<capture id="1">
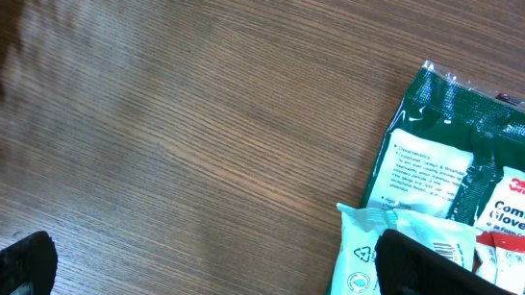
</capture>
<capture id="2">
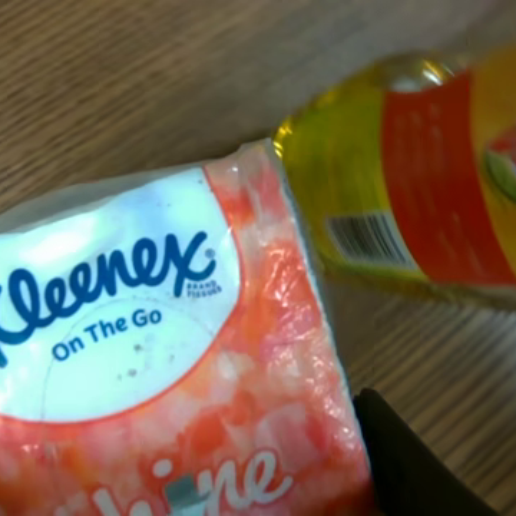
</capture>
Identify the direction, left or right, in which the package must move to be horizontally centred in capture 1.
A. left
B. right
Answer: A.
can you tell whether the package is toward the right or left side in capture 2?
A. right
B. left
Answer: B.
